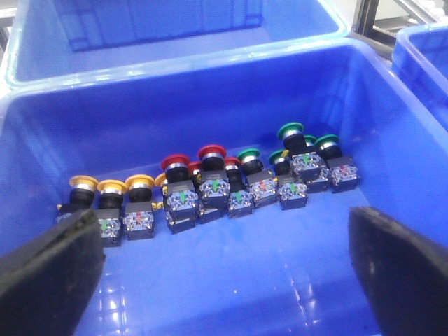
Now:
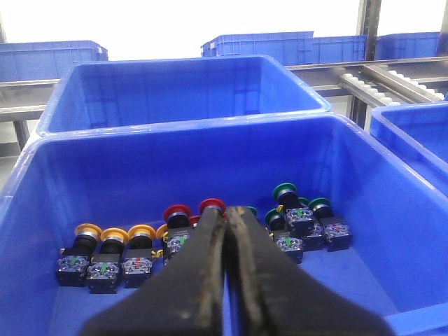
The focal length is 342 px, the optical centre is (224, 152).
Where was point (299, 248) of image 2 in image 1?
[304, 194]
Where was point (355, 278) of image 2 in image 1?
hidden
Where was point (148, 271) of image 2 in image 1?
[149, 226]
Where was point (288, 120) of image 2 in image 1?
[298, 52]
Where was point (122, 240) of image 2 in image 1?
[120, 191]
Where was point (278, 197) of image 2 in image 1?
[283, 138]
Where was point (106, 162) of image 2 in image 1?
[90, 114]
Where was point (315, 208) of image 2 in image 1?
[322, 147]
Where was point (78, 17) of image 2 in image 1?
out of view
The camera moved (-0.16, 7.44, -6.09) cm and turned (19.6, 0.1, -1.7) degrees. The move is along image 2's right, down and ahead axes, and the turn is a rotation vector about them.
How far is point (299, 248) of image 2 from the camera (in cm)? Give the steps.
In image 1: (304, 194)
Lens distortion: small
With the camera's turn undone = (304, 194) rotated by (-19.6, -0.1, 1.7) degrees = (309, 326)
Parallax in y = 326 - 248 = 78 px
Pixels from centre = 326 - 152 = 174 px
Depth = (focal length · move down - pixels from centre · move ahead) / parallax = (342 · 7.44 - 174 · (-6.09)) / 78 = (2544.48 - (-1059.66)) / 78 = 3604.14 / 78 = 46.2 cm
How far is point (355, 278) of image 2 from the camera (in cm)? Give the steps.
In image 1: hidden, so can't triangulate
Depth by eye ≈ 44.8 cm
